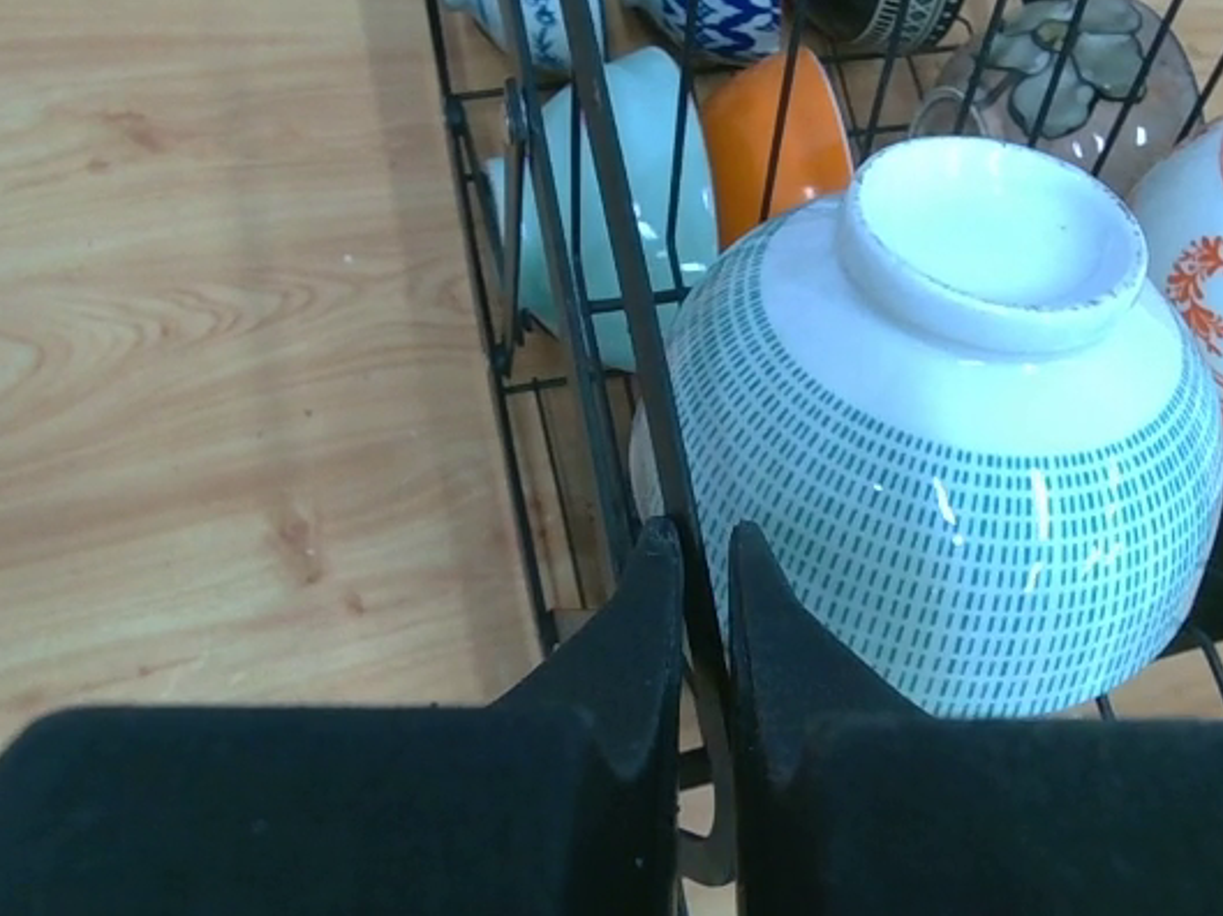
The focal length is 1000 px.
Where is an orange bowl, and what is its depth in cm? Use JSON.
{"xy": [743, 107], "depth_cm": 34.2}
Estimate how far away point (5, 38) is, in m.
0.40
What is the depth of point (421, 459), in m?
0.40
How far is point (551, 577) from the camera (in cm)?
39.9
